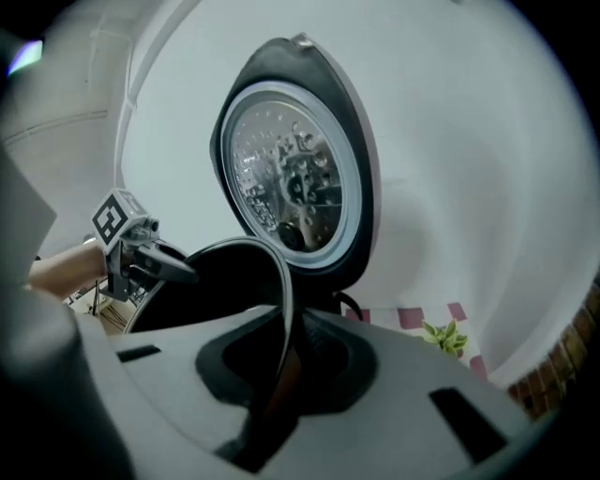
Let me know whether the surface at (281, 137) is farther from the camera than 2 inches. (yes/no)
yes

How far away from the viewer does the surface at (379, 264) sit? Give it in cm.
The surface at (379, 264) sits about 28.2 centimetres away.

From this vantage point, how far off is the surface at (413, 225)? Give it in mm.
223 millimetres from the camera.

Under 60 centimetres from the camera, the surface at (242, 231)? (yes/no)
yes

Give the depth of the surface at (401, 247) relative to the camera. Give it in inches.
Depth: 9.7 inches.

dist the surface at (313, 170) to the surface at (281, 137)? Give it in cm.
Straight line: 4.6 centimetres.

